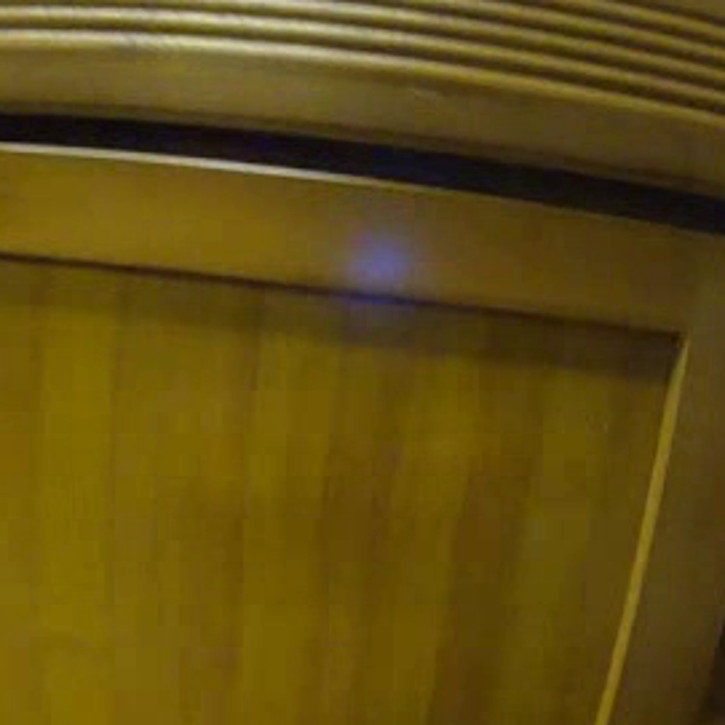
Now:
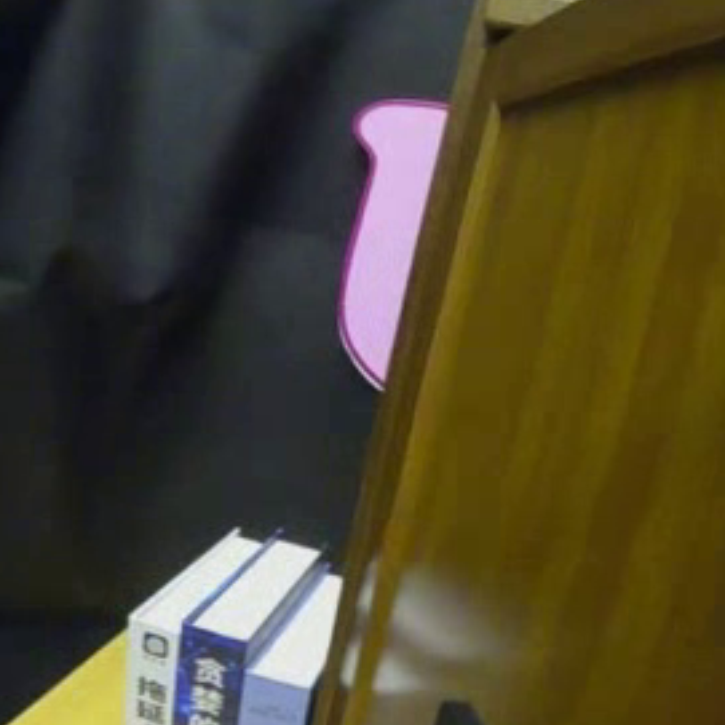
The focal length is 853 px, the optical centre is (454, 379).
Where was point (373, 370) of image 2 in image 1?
hidden
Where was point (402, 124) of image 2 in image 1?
out of view
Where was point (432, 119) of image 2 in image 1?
hidden
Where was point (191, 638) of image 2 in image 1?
out of view
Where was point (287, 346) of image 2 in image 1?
out of view
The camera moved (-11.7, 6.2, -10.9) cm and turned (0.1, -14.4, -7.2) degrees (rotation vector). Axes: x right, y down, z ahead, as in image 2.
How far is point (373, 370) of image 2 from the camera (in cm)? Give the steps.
In image 1: hidden, so can't triangulate
Estimated depth ≈ 73.8 cm
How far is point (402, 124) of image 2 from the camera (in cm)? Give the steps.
In image 1: out of view, so can't triangulate
Estimated depth ≈ 68.8 cm
